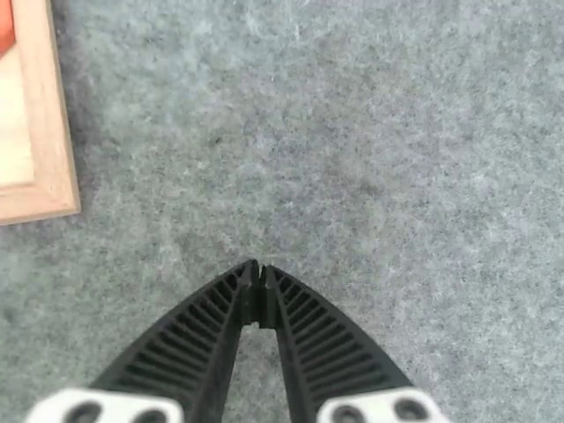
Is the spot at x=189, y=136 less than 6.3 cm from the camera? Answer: Nope
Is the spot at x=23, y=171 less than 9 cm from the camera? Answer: Nope
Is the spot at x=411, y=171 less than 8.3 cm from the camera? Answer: Nope
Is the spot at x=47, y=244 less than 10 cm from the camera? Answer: Nope
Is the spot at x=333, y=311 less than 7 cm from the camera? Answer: Nope
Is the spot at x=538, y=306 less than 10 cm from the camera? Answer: Nope
